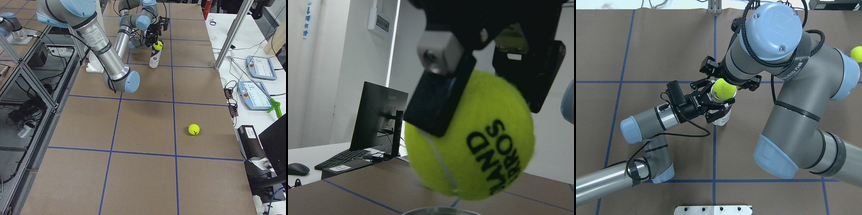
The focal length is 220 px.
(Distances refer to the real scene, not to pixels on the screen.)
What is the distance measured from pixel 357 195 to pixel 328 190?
8.4 centimetres

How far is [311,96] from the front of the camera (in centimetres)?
221.0

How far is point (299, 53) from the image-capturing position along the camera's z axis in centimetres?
215.5

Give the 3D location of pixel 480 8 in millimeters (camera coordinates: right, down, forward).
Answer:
(21, -41, 90)

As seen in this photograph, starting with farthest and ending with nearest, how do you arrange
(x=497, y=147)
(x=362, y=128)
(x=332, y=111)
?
(x=332, y=111) > (x=362, y=128) > (x=497, y=147)

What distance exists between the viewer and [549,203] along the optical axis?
0.772m

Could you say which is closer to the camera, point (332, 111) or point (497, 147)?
point (497, 147)

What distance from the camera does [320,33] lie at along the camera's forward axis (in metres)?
2.178

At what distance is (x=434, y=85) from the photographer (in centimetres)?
10.2

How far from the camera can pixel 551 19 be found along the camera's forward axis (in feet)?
0.401

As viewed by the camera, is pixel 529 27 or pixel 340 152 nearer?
pixel 529 27

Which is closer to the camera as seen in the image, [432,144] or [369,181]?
[432,144]

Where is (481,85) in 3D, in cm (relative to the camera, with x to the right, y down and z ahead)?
(2.9, -1.3, 12.6)

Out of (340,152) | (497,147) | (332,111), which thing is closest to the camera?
(497,147)

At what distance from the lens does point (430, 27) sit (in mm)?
91

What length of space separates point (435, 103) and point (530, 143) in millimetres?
64

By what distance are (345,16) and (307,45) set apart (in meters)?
0.476

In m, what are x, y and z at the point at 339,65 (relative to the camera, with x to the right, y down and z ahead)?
(-0.881, -0.406, 2.095)

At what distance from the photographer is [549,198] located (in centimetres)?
82.4

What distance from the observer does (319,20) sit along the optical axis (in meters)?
2.181

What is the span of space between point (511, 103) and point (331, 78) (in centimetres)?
226.6

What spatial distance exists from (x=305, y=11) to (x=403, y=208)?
90.41 inches

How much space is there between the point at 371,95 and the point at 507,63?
0.893 metres
